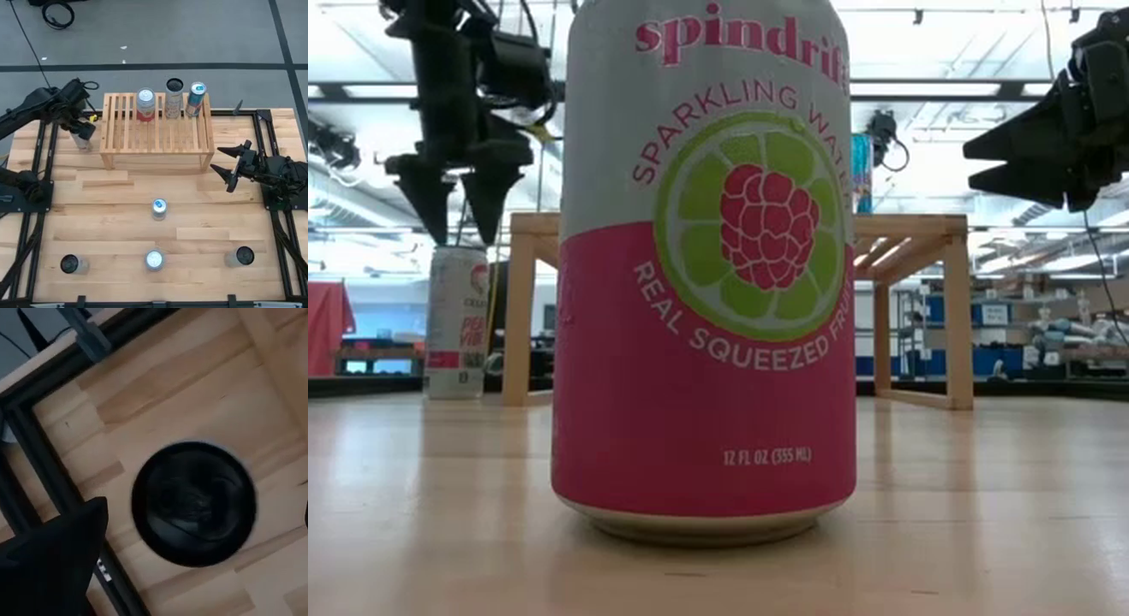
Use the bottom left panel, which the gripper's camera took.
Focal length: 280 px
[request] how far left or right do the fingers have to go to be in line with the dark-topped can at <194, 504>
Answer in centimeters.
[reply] Relative to the jaws, the side-to-side position of the dark-topped can at <194, 504> is 0.6 centimeters to the left.
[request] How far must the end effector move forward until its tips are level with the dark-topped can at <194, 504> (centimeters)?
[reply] The along-axis distance from the fingertips to the dark-topped can at <194, 504> works out to 1.2 centimeters.
